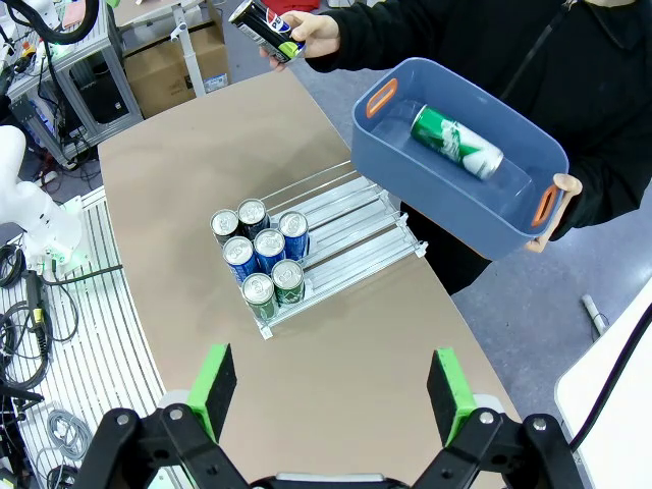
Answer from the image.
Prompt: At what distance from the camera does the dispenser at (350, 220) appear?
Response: The dispenser at (350, 220) sits about 0.787 m away.

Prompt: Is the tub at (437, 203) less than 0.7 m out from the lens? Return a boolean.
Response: True

